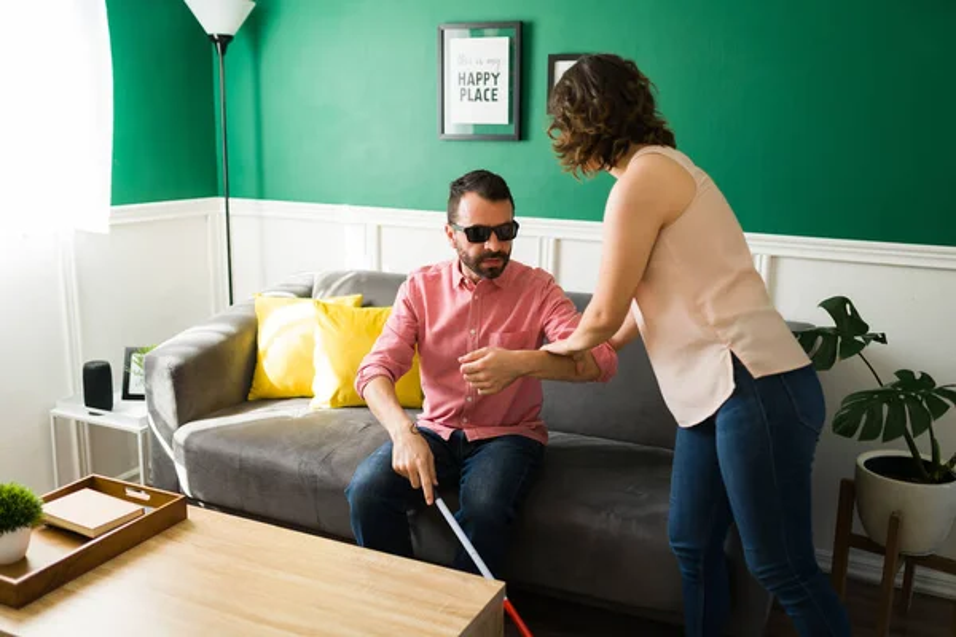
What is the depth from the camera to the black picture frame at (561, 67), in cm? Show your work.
Edges: (585, 53), (546, 99)
True size across the view ≈ 20.0 cm
Size in the image = √((585 - 546)² + (99 - 53)²) = 60 px
Focal length ≈ 880 px
Distance = focal length × true size / size in the image = 880 × 20.0 / 60 = 293.3 cm
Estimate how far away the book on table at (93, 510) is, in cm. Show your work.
Edges: (42, 519), (144, 507)
True size across the view ≈ 21.2 cm
Size in the image = √((144 - 42)² + (519 - 507)²) = 103 px
Distance = focal length × true size / size in the image = 880 × 21.2 / 103 = 181.1 cm
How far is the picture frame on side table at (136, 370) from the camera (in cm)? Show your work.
Edges: (138, 347), (134, 400)
True size across the view ≈ 18.6 cm
Size in the image = √((138 - 134)² + (400 - 347)²) = 53 px
Distance = focal length × true size / size in the image = 880 × 18.6 / 53 = 308.8 cm
